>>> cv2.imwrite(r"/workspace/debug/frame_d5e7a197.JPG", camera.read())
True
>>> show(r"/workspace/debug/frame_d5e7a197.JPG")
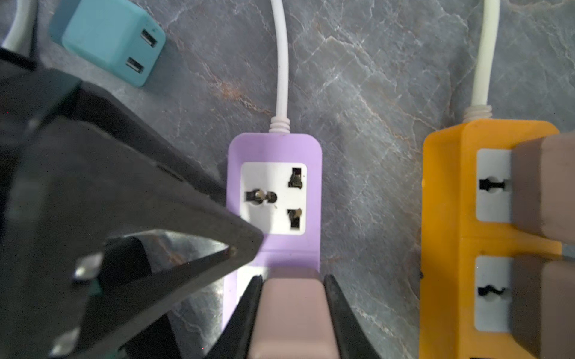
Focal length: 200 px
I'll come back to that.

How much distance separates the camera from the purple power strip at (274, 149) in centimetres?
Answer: 10.3 cm.
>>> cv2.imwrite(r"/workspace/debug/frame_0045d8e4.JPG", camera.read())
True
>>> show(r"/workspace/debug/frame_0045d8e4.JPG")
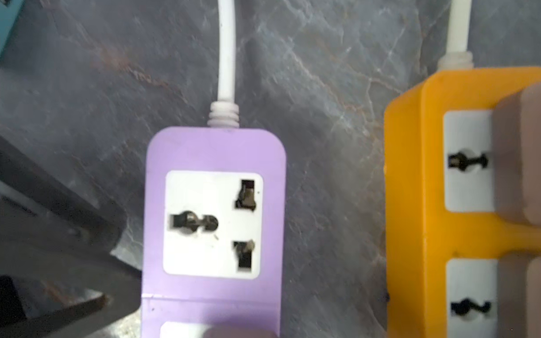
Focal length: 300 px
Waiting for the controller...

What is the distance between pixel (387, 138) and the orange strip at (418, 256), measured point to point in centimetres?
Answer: 5.2 cm.
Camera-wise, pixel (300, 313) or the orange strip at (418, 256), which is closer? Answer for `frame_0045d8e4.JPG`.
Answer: The orange strip at (418, 256).
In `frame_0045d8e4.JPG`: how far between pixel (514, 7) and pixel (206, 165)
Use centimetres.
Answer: 15.8 cm.
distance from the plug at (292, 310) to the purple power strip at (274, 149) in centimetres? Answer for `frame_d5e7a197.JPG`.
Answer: 6.6 cm.
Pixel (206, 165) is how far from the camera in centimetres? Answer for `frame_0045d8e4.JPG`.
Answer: 10.1 cm.
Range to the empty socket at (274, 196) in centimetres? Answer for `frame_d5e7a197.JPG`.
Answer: 10.3 cm.
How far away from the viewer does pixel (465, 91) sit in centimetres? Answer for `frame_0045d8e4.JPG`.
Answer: 11.8 cm.
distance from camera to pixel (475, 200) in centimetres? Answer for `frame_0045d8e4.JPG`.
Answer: 11.5 cm.
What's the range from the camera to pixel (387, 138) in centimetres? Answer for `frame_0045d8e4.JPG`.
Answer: 14.5 cm.
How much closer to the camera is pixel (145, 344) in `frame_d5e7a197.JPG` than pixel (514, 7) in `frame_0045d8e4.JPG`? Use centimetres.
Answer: 3.7 cm.
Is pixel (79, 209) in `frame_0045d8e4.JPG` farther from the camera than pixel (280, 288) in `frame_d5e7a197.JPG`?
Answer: Yes.
